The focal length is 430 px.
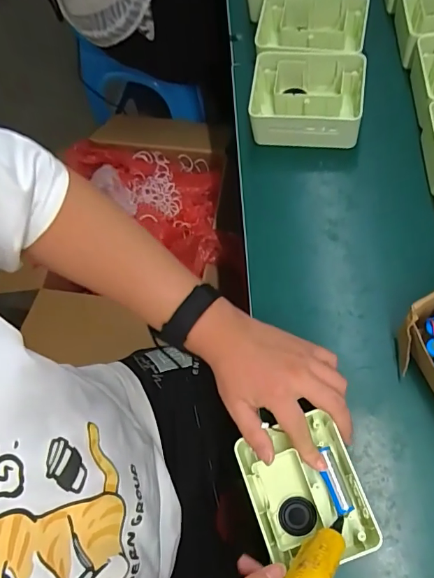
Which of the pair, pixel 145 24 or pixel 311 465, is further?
pixel 145 24

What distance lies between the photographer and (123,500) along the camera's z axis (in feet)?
1.211

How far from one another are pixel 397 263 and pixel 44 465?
0.432 metres

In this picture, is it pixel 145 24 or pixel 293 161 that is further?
pixel 145 24

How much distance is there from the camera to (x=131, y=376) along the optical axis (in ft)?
1.980

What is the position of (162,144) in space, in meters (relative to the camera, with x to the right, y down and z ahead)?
(-0.118, -0.336, 1.167)

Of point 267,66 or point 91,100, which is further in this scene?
point 91,100

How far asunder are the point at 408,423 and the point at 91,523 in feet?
1.068

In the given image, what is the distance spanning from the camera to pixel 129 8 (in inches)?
39.72

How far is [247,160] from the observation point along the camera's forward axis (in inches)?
24.75

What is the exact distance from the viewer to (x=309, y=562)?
1.035ft

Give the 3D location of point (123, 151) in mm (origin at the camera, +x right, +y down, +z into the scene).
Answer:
(-212, -316, 1169)

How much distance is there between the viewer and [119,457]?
396mm

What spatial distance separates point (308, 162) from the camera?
0.623 m

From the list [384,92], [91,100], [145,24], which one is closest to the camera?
[384,92]

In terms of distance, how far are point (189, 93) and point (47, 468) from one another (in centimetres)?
113.5

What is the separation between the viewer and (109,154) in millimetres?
1165

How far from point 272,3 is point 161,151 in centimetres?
53.8

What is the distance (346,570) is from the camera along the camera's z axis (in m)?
0.376

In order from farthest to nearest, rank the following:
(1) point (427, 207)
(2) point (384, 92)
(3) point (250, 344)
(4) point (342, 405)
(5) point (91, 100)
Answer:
1. (5) point (91, 100)
2. (2) point (384, 92)
3. (1) point (427, 207)
4. (3) point (250, 344)
5. (4) point (342, 405)

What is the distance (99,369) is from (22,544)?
0.334m

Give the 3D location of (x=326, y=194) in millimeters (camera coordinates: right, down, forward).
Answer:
(147, -114, 566)

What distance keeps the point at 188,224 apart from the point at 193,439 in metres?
0.571
